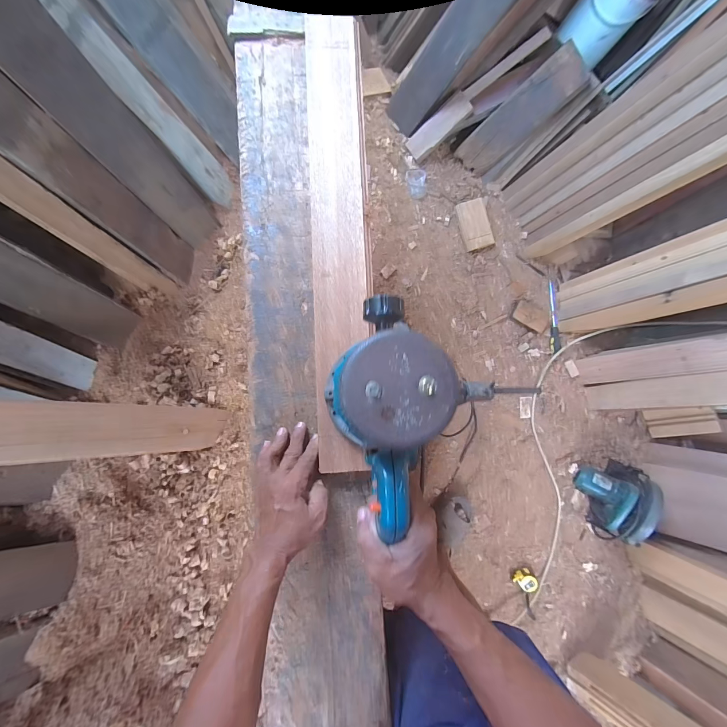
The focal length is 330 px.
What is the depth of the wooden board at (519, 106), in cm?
105.1
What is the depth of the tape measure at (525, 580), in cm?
110.7
